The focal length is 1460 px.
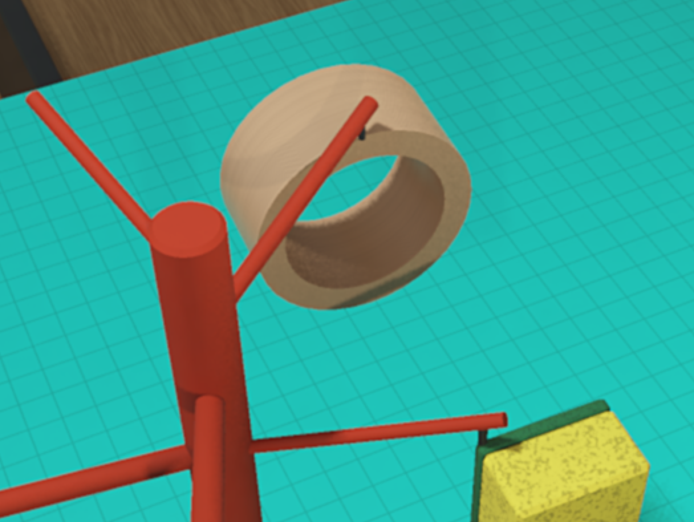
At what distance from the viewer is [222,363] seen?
534 mm

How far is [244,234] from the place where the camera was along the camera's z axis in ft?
2.089

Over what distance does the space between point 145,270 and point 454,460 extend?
290mm

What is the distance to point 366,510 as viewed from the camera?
94.8 cm

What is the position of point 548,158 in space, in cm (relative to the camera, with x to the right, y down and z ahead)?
(16.4, -8.3, 118.2)

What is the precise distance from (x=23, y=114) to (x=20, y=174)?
7.5 centimetres

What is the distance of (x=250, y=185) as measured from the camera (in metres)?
0.624

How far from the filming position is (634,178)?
3.816 ft

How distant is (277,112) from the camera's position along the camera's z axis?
0.625m

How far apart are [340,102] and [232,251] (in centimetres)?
51.0

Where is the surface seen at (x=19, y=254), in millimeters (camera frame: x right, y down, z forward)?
(-251, -5, 1122)

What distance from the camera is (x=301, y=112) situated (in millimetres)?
619

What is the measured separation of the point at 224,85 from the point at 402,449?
41.7cm

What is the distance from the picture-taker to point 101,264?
111.1cm
